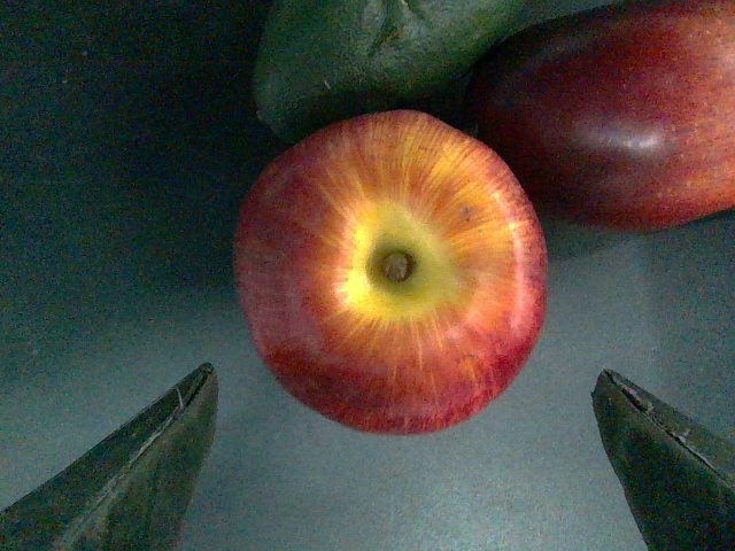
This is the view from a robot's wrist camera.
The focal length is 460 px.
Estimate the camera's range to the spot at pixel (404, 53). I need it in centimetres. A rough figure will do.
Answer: 12 centimetres.
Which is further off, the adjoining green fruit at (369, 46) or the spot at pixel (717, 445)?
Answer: The adjoining green fruit at (369, 46).
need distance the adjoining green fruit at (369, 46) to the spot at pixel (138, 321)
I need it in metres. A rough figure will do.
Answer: 0.12 metres.
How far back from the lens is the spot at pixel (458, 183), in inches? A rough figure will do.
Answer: 4 inches.
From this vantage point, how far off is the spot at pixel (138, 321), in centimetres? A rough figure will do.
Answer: 16 centimetres.
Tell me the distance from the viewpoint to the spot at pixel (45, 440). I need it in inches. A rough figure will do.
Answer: 6 inches.
